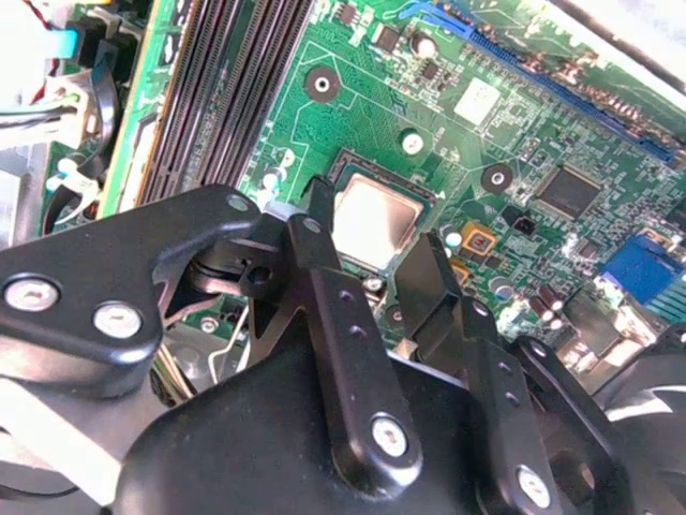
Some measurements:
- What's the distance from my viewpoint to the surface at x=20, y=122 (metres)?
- 0.116 metres
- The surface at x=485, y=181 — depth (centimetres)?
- 16.3 centimetres
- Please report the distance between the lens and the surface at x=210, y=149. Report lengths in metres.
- 0.151 metres
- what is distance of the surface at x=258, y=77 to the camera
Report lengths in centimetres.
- 13.8 centimetres
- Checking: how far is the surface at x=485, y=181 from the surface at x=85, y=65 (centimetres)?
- 13.9 centimetres
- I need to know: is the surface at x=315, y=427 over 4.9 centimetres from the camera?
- yep
